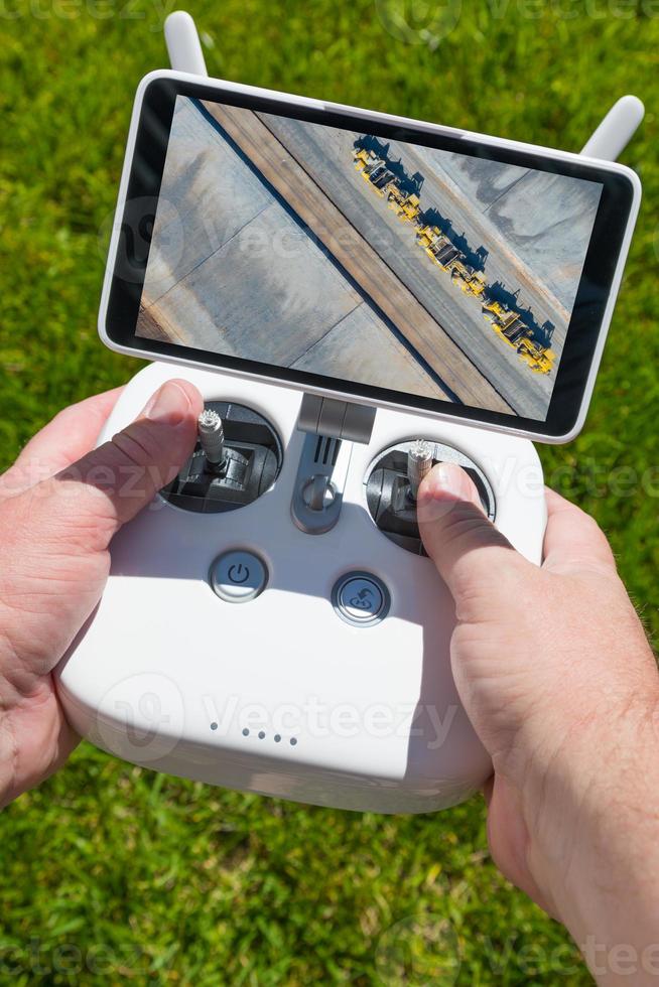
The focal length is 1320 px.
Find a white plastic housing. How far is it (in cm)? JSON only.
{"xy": [288, 633], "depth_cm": 39.1}
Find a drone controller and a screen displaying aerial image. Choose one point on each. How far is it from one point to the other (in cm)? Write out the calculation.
Drone controller: pixel (309, 482), depth ≈ 40.5 cm
Screen displaying aerial image: pixel (366, 257), depth ≈ 36.8 cm
Difference across the image ≈ 6.5 cm
Depth difference = 40.5 − 36.8 = 3.7 cm
Distance = √(difference across the image² + depth difference²) = √(6.5² + 3.7²) = 7.5 cm
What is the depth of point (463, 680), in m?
0.378
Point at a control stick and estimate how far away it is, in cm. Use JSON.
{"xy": [418, 465], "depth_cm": 39.8}
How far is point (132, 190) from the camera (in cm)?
35.7
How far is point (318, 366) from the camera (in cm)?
37.1
